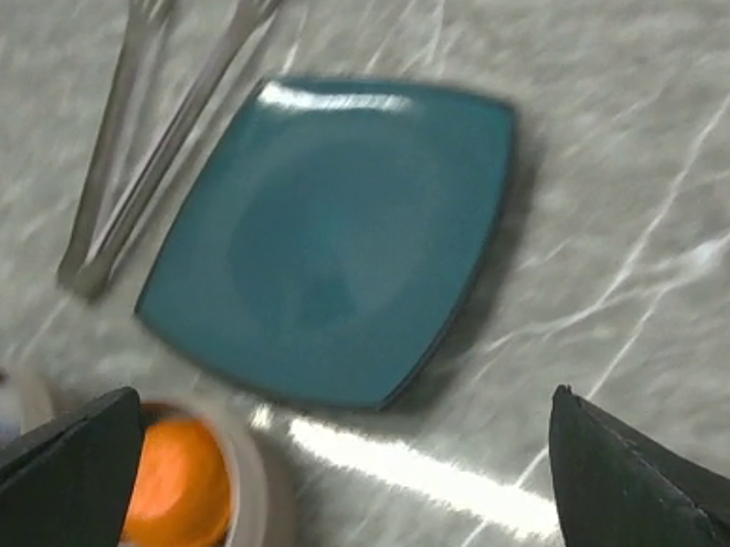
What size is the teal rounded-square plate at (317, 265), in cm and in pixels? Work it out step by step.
True size ~ 18.3 cm
Edges: (258, 390), (401, 82)
Size in pixels = sqrt((401 - 258)**2 + (390 - 82)**2) = 340 px
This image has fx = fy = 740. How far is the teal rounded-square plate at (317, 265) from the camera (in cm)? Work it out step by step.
Distance from the camera = focal length * true size / size in pixels = 740 * 18.3 / 340 = 39.8 cm
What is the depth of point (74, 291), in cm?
46.6
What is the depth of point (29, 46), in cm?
60.5
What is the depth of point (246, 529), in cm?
29.7
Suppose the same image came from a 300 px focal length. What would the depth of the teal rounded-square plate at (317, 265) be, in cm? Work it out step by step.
Distance from the camera = focal length * true size / size in pixels = 300 * 18.3 / 340 = 16.1 cm
